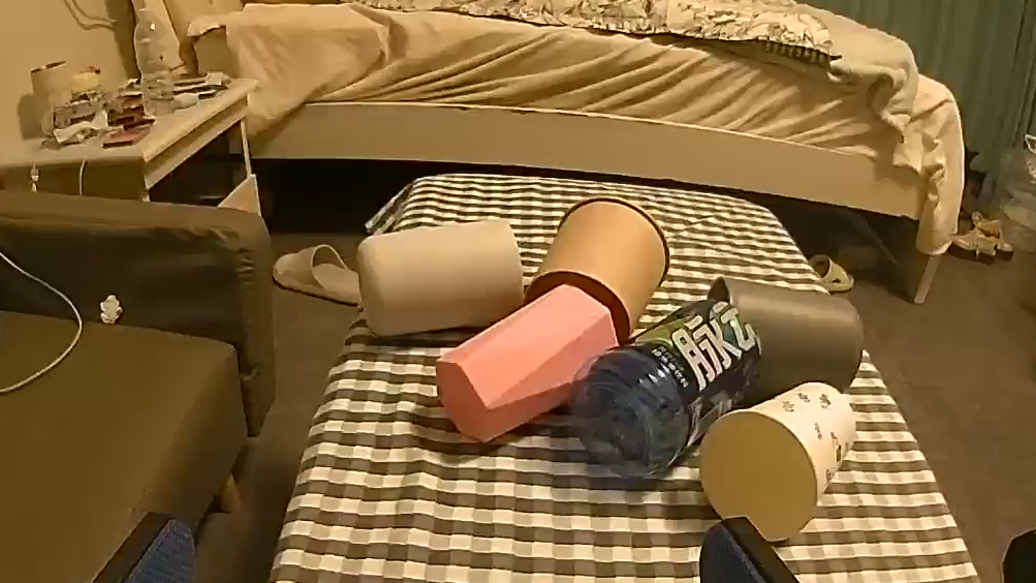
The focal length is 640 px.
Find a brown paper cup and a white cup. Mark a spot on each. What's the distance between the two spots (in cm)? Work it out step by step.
Brown paper cup: pixel (609, 248), depth: about 39.4 cm
White cup: pixel (770, 458), depth: about 27.9 cm
Difference across the image: about 12.8 cm
Depth difference = 39.4 - 27.9 = 11.5 cm
Straight-line distance = sqrt(difference across the image^2 + depth difference^2) = sqrt(12.8^2 + 11.5^2) = 17.2 cm
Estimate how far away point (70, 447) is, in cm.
61.3
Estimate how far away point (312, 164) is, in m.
1.760
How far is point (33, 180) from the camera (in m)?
0.938
